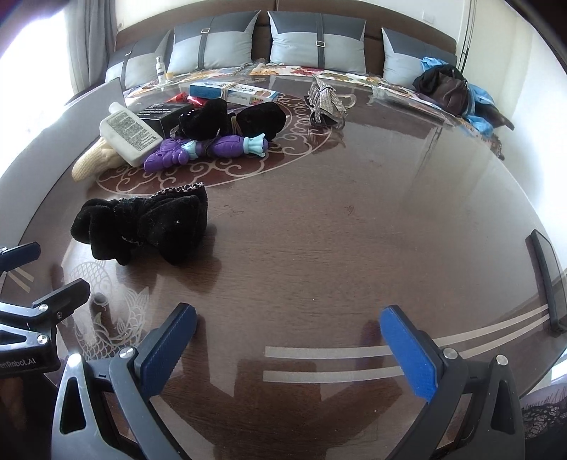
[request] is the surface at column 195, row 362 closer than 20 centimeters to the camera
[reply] Yes
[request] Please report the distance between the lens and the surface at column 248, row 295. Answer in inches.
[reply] 4.9 inches from the camera.
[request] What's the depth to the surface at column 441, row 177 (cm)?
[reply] About 21.4 centimeters.
